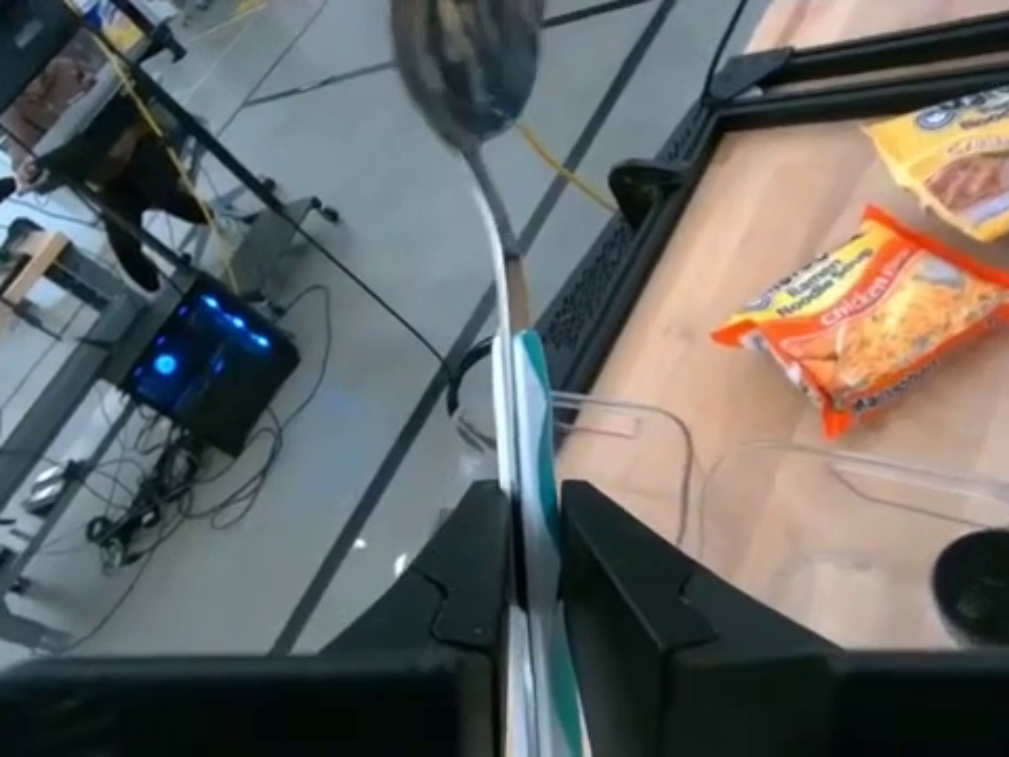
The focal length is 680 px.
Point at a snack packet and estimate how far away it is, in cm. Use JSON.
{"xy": [860, 318], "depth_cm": 39.5}
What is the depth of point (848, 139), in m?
0.526
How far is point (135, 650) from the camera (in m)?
2.195
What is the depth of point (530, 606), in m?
0.094
